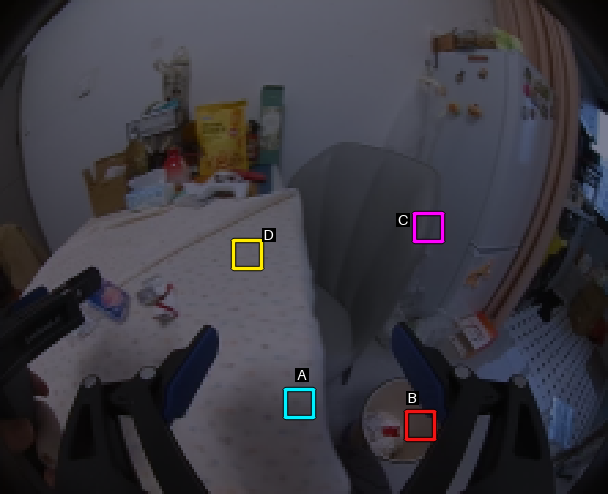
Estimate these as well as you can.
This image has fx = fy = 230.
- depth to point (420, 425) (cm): 50
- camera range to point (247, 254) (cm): 41
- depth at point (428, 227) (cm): 43
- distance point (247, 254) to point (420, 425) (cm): 68
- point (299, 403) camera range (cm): 20
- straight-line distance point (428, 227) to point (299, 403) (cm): 40
